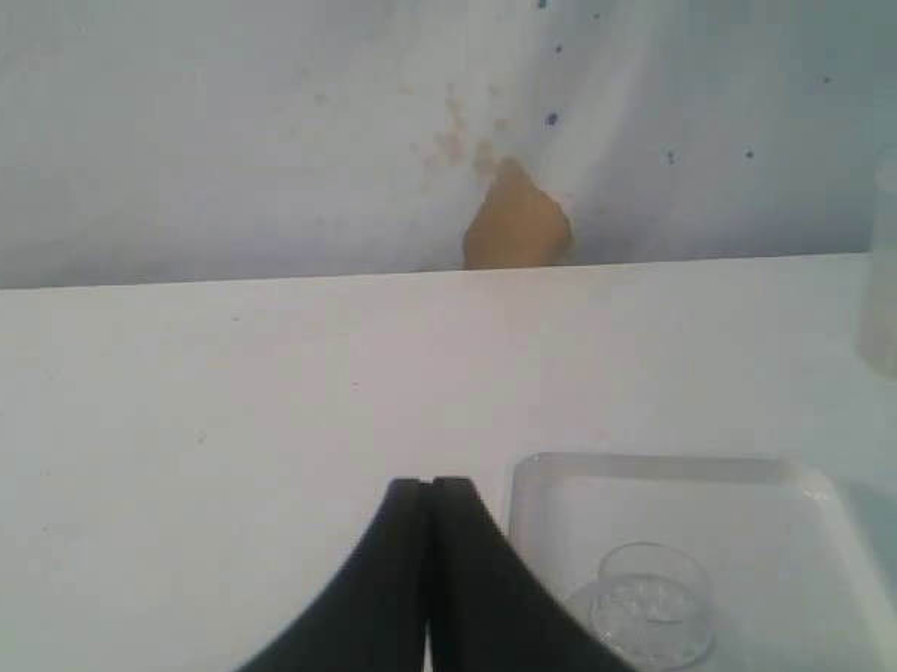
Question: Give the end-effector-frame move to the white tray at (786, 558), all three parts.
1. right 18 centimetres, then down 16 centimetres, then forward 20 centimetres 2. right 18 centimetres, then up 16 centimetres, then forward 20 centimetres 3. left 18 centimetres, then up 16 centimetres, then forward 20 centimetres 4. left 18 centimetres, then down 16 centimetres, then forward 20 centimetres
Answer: 1. right 18 centimetres, then down 16 centimetres, then forward 20 centimetres

